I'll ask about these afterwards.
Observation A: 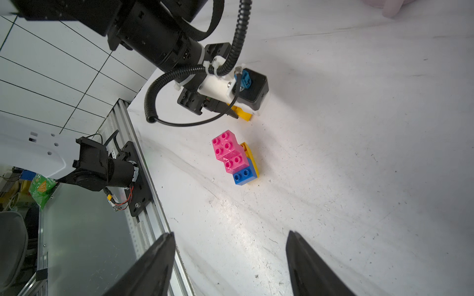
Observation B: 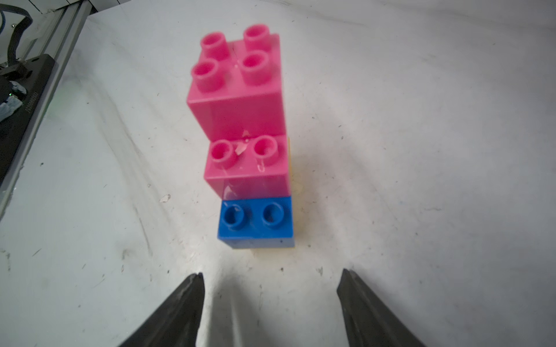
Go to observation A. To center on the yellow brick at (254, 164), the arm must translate right.
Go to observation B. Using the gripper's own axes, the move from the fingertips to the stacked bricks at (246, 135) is 0.01 meters left, 0.07 meters up and 0.01 meters forward.
